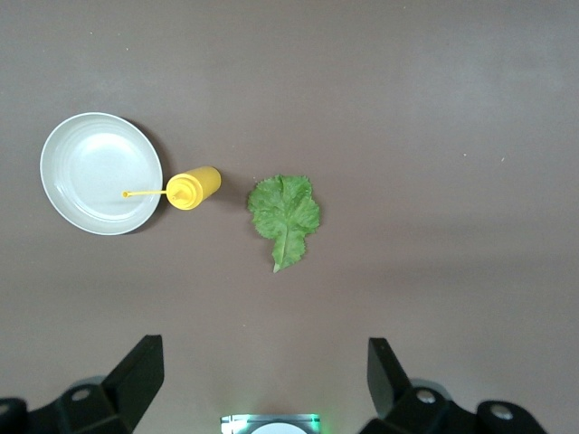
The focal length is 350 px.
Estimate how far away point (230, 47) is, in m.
0.543
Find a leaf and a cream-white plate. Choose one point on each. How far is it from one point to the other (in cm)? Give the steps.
Leaf: at (284, 210), depth: about 58.3 cm
Cream-white plate: at (97, 155), depth: about 57.4 cm
Difference across the image: about 32.2 cm
Depth difference = 58.3 - 57.4 = 0.9 cm
Straight-line distance = sqrt(difference across the image^2 + depth difference^2) = sqrt(32.2^2 + 0.9^2) = 32.2 cm
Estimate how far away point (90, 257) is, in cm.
61.9
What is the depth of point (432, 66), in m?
0.549
